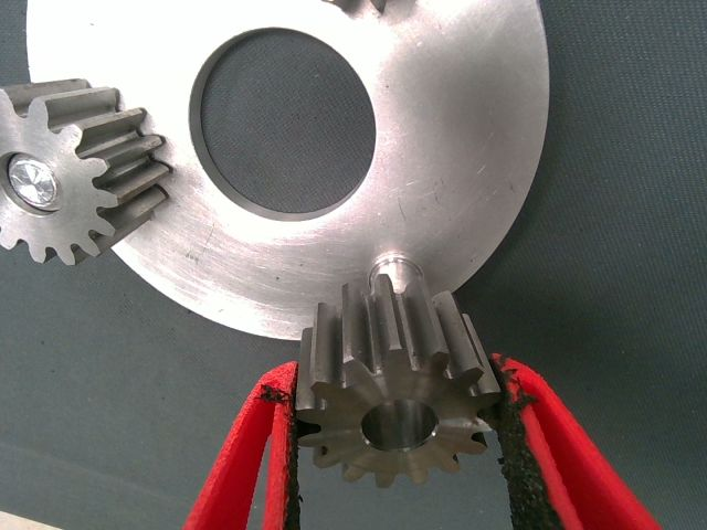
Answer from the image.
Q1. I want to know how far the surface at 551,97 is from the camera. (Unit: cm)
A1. 11.2 cm

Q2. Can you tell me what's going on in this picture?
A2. A red gripper holds a metal gear by a round silver plate with a large central hole, with another gear on the left, all on a dark surface.

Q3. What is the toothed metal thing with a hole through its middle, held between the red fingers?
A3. A metal gear

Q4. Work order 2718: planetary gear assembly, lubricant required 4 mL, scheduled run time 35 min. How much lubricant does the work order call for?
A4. 4 mL

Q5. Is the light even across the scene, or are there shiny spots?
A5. It is uneven, with bright glare on the shiny metal toward the upper left.

